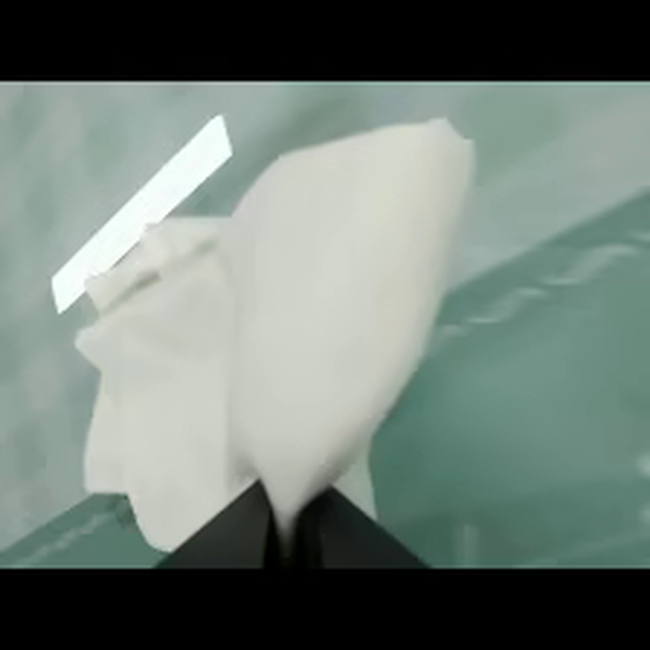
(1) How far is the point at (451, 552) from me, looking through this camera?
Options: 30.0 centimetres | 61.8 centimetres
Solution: 30.0 centimetres
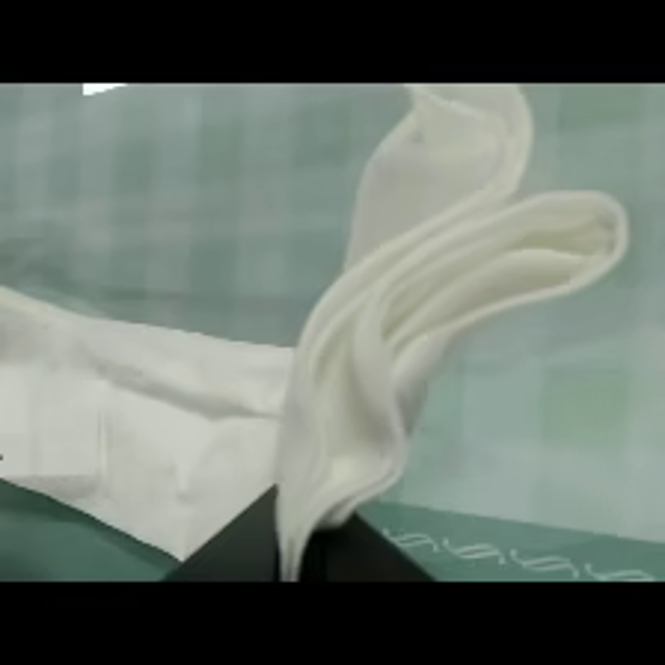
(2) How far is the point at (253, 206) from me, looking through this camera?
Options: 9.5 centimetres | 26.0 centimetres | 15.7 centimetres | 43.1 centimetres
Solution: 43.1 centimetres
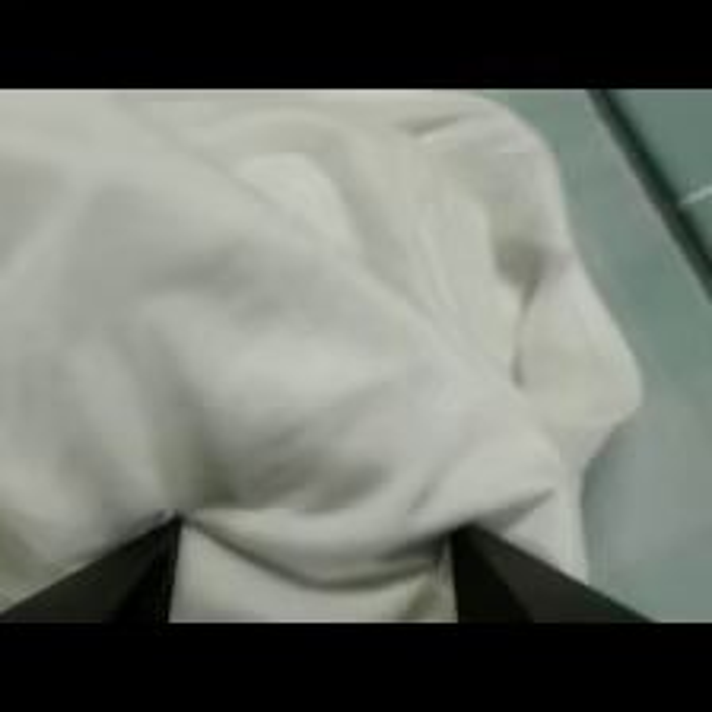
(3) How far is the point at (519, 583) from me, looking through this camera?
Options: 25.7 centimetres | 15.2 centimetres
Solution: 15.2 centimetres
